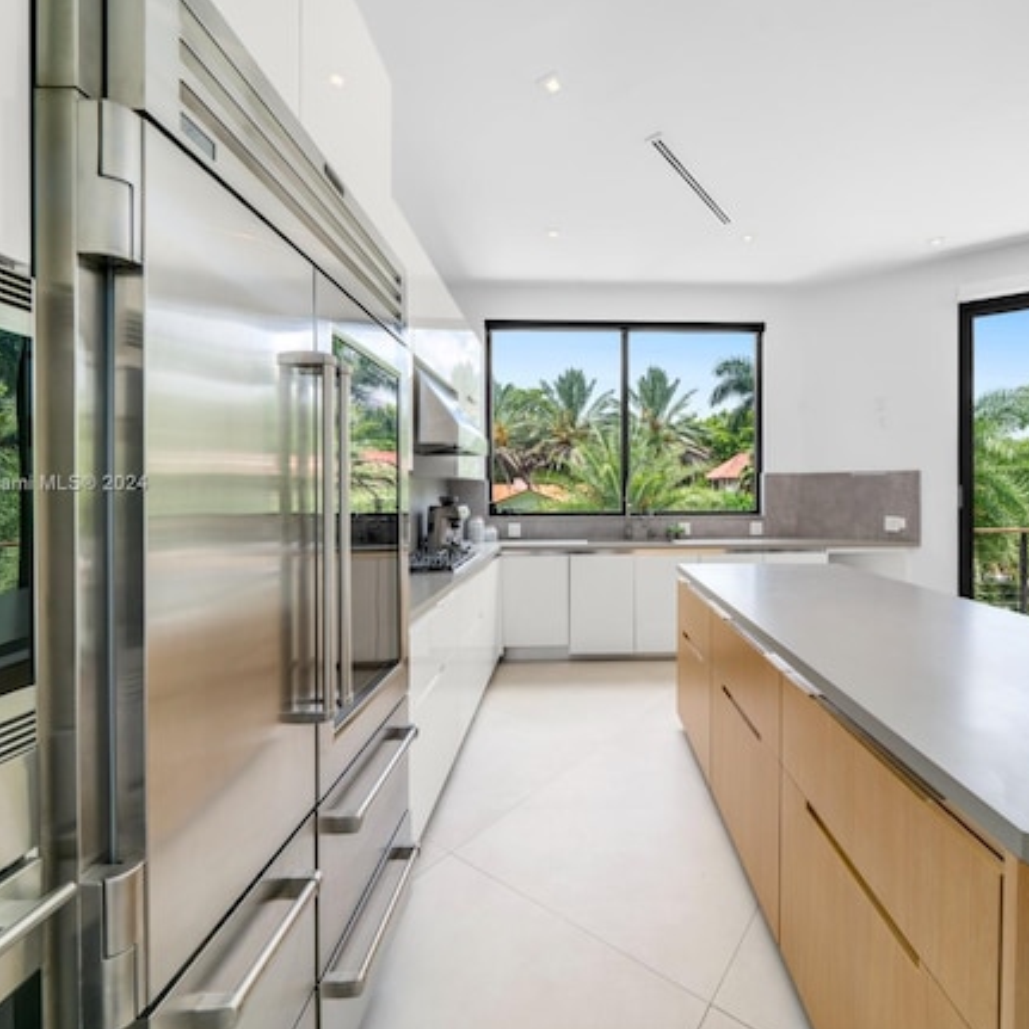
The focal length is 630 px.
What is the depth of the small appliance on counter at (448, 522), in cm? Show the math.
Opposite edges: (447, 495), (447, 550)
True size ≈ 36.3 cm
Size in pixels = 550 - 495 = 55 px
Distance = focal length · true size / size in pixels = 630 · 36.3 / 55 = 415.8 cm
